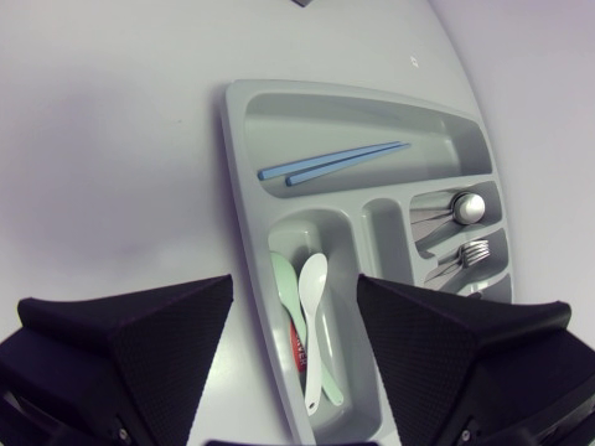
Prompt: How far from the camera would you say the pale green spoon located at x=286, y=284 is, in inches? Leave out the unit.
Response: 7.4

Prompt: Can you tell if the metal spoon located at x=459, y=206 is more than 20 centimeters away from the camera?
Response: Yes

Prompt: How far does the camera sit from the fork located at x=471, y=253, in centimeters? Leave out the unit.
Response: 32.4

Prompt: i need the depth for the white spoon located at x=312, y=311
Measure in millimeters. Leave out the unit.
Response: 197

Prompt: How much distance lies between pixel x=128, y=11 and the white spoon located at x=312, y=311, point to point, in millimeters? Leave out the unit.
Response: 284

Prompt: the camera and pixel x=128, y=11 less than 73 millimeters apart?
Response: No

